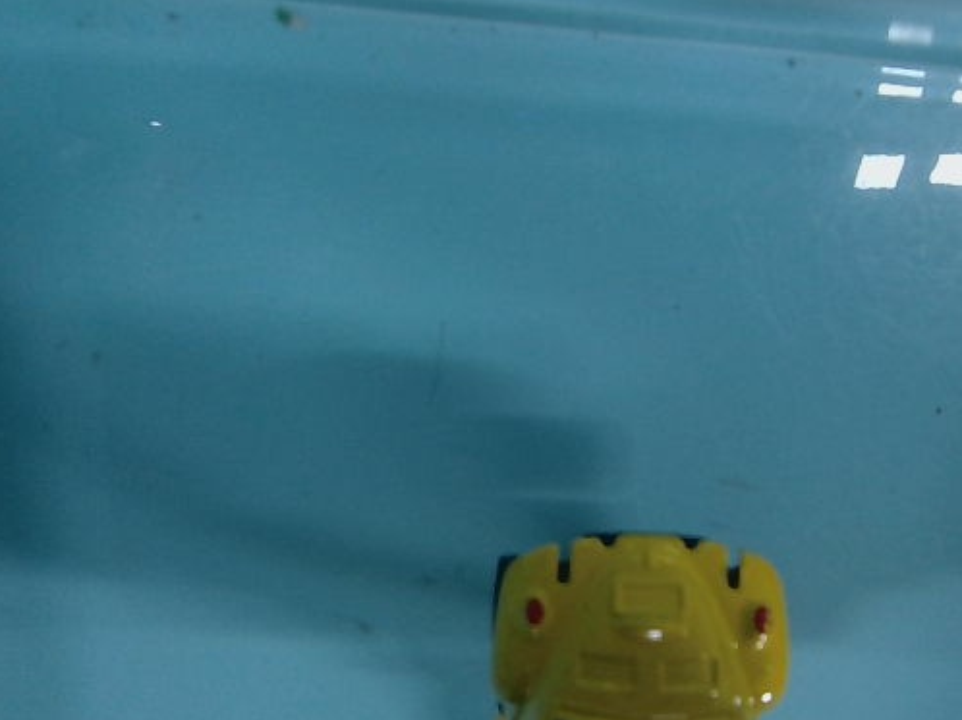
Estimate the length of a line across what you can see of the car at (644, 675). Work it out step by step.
Real size ≈ 4.8 cm
Endpoints: (493, 675), (787, 675)
Size in the image = 787 - 493 = 294 px
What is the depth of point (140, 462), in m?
0.187
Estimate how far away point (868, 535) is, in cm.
20.5
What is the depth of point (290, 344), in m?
0.179
